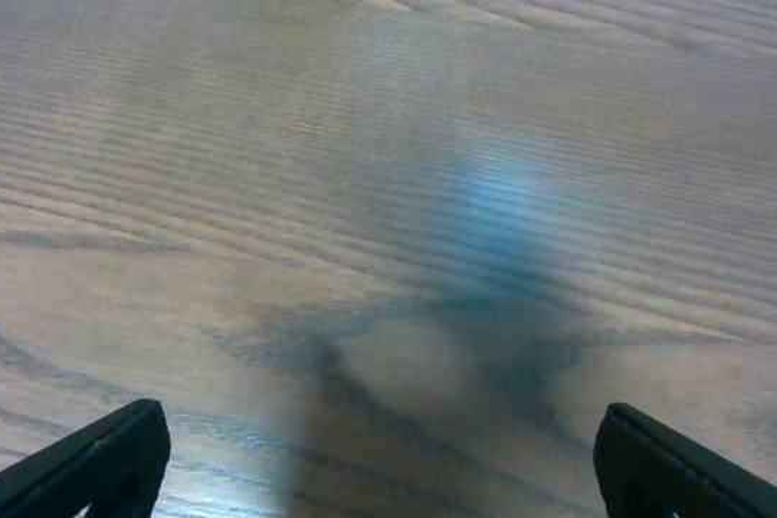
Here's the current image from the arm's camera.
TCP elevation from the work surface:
0.096m
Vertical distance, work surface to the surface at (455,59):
0.000m
